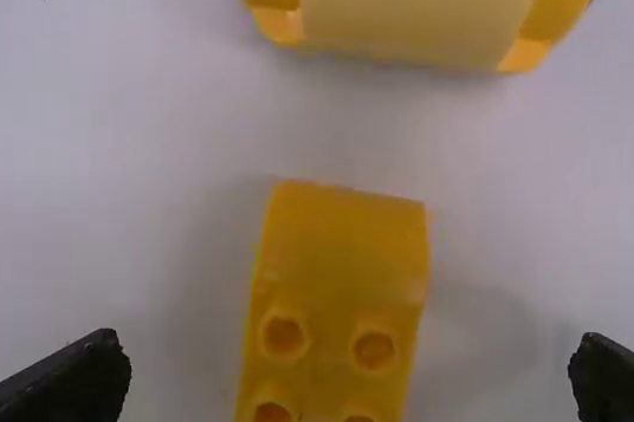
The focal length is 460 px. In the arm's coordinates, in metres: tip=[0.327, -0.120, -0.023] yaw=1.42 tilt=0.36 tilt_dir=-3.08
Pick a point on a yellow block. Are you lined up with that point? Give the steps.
Yellow block: pixel (332, 280)
Going straight down, the gripper lands at: (347, 357)
Error right in the picture: about -0.002 m
Error up in the picture: about 0.020 m
Picture right, in the arm's axes = (cos(yaw), sin(yaw)) = (cos(1.42), sin(1.42)) = (0.150, 0.989)
Picture up, in the arm's axes = (-sin(yaw), cos(yaw)) = (-0.989, 0.150)
Move = error right * picture right + error up * picture up = -0.002 * (0.150, 0.989) + 0.020 * (-0.989, 0.150) = (-0.020, 0.001) m
New position = tip + move = (0.327, -0.120) + (-0.020, 0.001) = (0.307, -0.119) m
Length of the move = sqrt((-0.020)^2 + 0.001^2) = 0.02002 m
Lined up (within 0.02 m)? 0.02002 >= 0.02, so no
